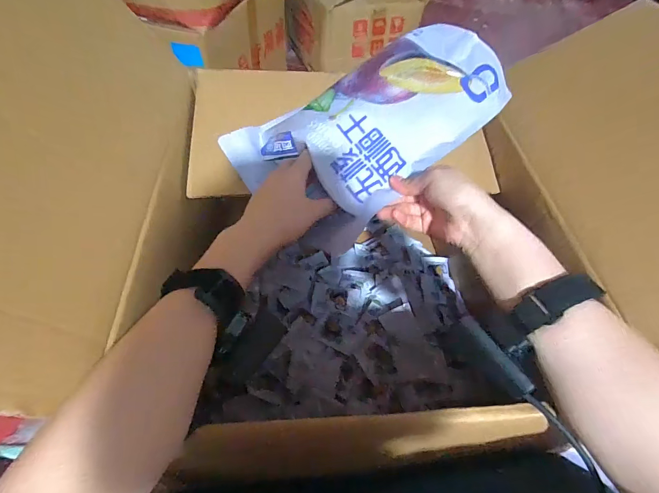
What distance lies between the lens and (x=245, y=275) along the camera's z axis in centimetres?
30.3

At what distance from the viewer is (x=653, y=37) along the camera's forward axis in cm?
42.3

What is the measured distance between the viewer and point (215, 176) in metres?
0.467

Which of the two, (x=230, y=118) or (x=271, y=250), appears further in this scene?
(x=230, y=118)

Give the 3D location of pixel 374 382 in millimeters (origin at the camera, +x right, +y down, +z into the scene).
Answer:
(60, 184, 476)

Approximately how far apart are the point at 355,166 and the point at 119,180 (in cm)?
23.0

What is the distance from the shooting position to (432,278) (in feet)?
2.022

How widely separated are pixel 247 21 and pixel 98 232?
74.5 cm

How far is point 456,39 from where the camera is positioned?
45.3 cm

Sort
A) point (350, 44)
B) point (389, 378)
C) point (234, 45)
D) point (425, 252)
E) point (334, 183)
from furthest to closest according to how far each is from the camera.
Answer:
point (350, 44), point (234, 45), point (425, 252), point (389, 378), point (334, 183)

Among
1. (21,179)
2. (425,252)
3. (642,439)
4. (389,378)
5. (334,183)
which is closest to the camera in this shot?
(642,439)

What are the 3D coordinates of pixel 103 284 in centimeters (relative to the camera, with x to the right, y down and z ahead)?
(-18.6, 3.1, 29.1)

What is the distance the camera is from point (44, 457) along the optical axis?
18.2 cm

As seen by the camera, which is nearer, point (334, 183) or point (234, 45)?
point (334, 183)

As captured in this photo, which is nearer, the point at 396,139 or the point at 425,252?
the point at 396,139

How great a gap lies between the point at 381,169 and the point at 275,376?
12.85 inches

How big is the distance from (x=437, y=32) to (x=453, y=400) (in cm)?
49.5

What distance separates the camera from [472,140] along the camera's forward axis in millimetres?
532

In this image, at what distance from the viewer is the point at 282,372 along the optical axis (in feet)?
1.674

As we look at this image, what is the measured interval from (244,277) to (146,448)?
0.135 meters

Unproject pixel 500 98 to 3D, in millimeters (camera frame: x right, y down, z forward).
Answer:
(210, -182, 435)

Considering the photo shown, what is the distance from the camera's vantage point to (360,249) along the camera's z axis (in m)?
0.653

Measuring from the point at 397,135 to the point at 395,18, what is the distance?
767 mm
